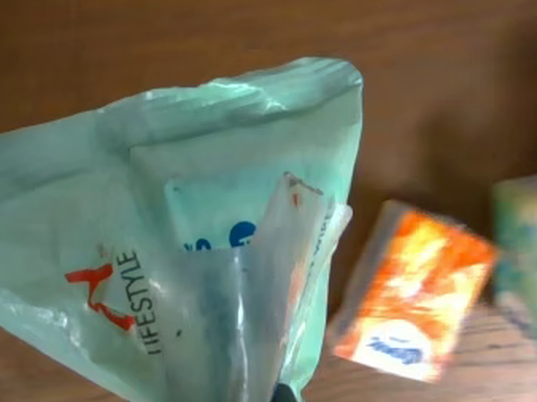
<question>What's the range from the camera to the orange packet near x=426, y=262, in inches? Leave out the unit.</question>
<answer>9.6</answer>
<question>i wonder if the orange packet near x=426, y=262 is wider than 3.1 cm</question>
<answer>Yes.</answer>
